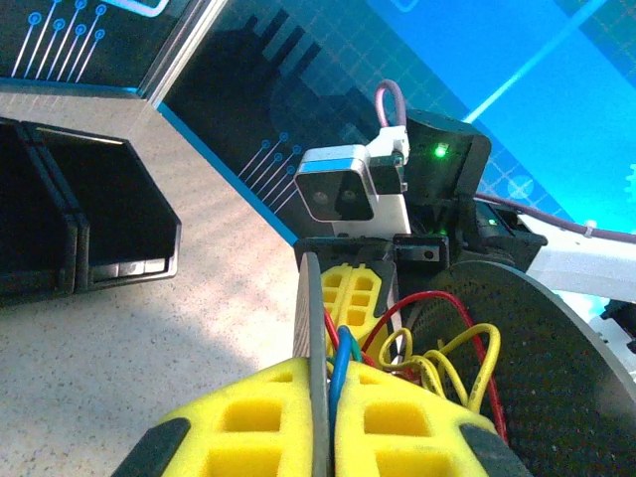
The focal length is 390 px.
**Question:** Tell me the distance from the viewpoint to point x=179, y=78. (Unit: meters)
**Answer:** About 0.802 m

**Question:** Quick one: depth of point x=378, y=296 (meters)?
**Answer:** About 0.213 m

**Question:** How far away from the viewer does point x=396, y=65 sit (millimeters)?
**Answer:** About 691 mm

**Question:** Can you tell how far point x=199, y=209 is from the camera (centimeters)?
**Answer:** About 64.0 cm

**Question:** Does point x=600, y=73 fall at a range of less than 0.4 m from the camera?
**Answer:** No

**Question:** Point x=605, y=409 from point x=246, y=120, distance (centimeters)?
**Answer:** About 78.4 cm

